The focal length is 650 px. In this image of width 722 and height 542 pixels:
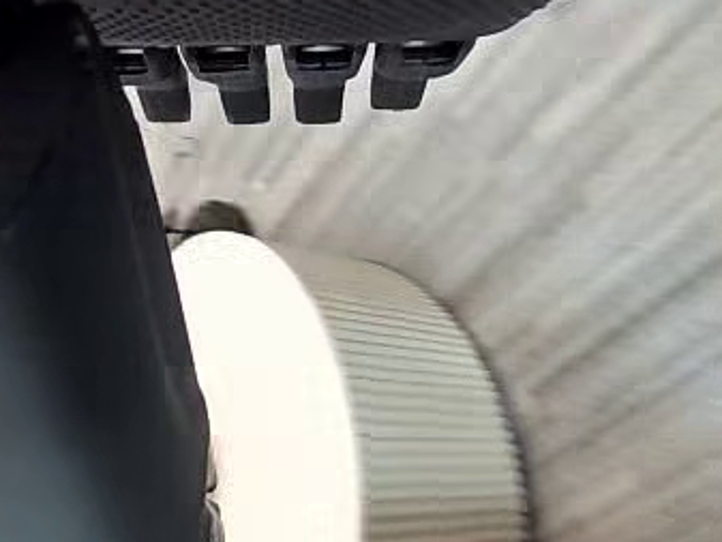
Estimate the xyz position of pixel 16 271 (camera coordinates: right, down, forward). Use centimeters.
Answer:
(-2.9, 0.0, 5.1)

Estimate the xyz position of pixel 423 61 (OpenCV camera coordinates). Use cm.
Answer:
(1.0, -3.2, 9.9)

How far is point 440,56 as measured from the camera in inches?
3.81

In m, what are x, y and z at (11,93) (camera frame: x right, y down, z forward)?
(-0.029, -0.015, 0.049)

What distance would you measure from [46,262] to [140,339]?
1.7 cm

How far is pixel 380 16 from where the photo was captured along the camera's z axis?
7.3 cm

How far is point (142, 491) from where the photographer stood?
7.1 centimetres

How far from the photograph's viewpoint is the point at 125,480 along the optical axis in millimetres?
69

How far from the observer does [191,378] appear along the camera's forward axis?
3.21 inches

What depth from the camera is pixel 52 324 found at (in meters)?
0.055

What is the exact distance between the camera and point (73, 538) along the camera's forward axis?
6.7cm

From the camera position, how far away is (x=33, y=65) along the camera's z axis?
51 millimetres

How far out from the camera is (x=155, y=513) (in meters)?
0.074
